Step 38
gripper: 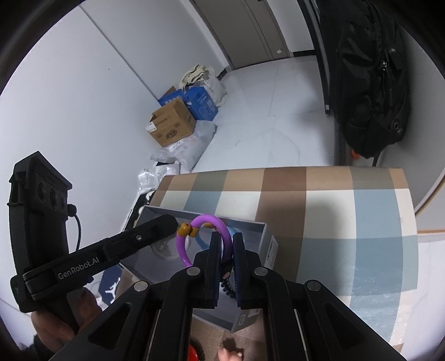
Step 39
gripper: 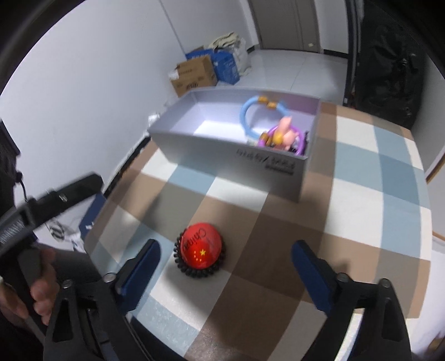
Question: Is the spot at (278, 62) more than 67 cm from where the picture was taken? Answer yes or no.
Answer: yes

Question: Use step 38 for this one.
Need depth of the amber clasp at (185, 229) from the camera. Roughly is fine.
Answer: ~13 cm

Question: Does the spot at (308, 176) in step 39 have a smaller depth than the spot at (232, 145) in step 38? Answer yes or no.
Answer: yes

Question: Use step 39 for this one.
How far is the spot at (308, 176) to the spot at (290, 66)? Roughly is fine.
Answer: ~168 cm

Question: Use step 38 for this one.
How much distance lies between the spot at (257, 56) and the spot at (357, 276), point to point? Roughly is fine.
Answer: ~245 cm

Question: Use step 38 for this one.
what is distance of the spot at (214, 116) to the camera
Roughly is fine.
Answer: ~129 cm

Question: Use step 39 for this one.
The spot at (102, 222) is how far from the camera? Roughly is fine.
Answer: ~21 cm

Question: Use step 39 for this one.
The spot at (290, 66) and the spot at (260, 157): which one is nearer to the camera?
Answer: the spot at (260, 157)

